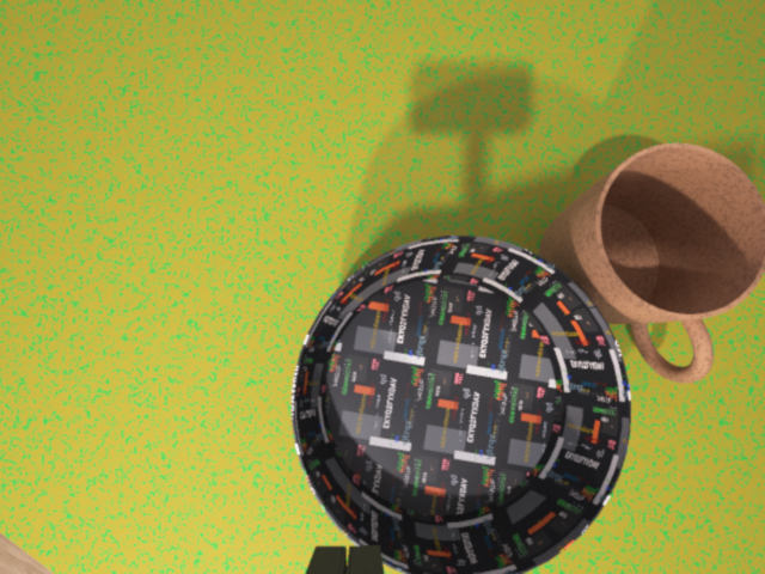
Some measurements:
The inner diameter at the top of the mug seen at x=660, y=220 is 0.090 metres.
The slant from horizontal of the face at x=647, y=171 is 89°.
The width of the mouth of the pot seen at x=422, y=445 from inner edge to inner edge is 0.181 metres.
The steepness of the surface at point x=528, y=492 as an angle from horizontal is 75°.
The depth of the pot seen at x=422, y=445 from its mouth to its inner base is 0.075 metres.
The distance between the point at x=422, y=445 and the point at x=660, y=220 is 0.222 metres.
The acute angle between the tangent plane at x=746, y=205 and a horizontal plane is 90°.
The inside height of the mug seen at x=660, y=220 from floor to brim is 0.100 metres.
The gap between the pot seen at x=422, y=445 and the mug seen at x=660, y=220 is 0.008 metres.
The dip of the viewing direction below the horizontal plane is 82°.
